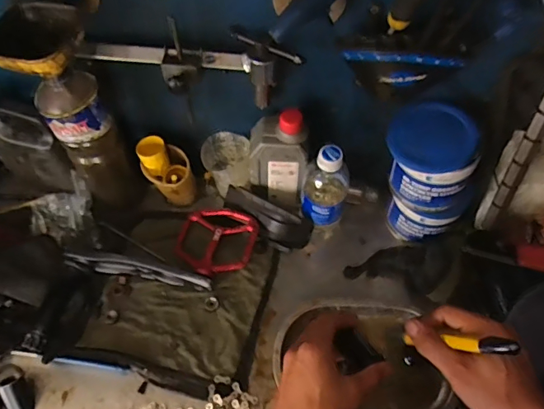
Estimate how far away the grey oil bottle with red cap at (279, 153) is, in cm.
64.8
